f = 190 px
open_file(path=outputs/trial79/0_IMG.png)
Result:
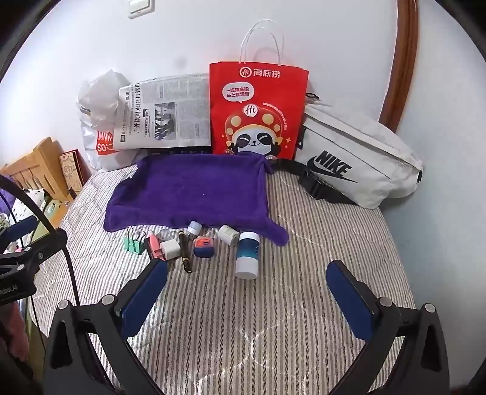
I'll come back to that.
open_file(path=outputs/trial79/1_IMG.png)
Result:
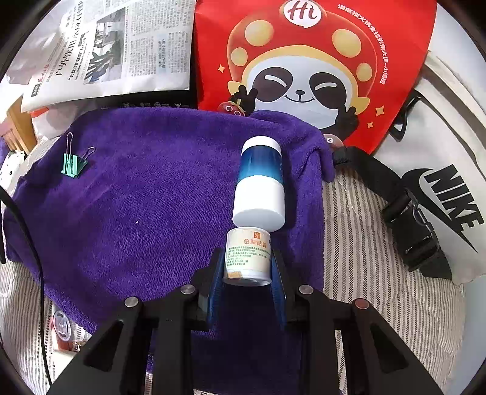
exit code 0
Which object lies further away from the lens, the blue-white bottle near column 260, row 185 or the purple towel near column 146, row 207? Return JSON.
{"value": "purple towel"}
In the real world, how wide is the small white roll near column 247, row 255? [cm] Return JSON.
{"value_cm": 3}
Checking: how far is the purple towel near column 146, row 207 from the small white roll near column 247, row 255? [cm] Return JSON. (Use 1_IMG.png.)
{"value_cm": 10}
